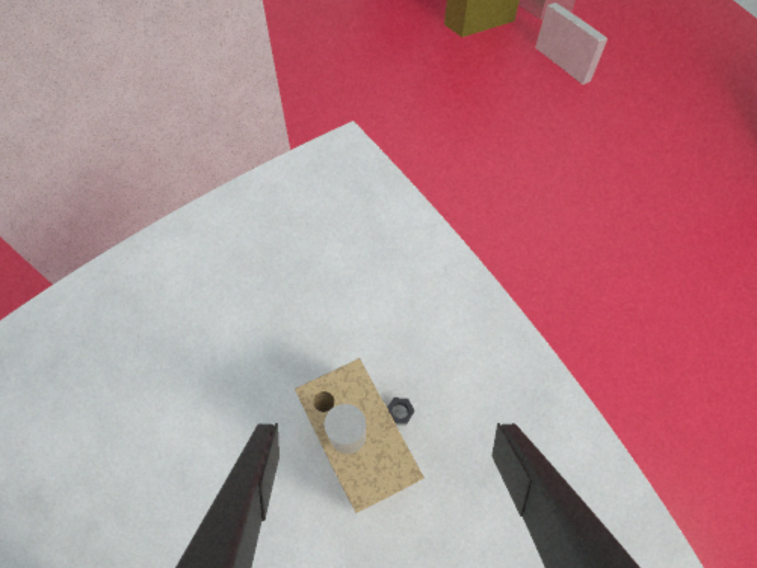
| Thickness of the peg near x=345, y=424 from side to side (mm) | 22 |
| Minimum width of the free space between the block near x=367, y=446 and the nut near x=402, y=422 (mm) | 5 |
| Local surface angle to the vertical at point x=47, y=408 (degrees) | 90 |
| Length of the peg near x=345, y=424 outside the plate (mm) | 46 |
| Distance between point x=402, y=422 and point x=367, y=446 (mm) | 60 |
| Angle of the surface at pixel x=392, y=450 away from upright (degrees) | 90 |
